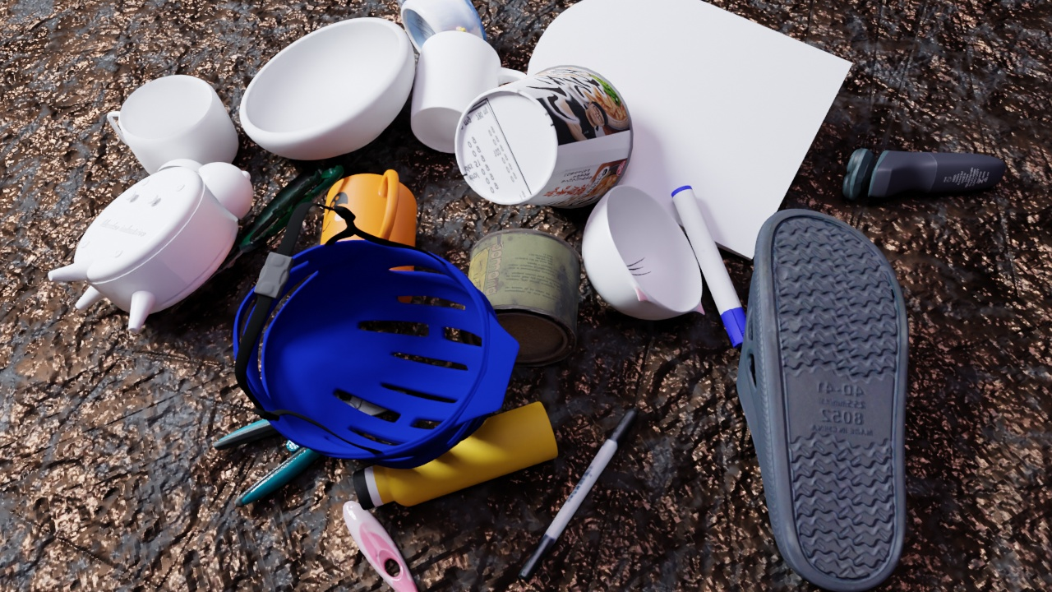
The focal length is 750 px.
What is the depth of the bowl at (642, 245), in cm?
61.0
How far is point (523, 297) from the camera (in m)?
0.553
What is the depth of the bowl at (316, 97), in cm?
73.0
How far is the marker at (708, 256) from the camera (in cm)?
62.1
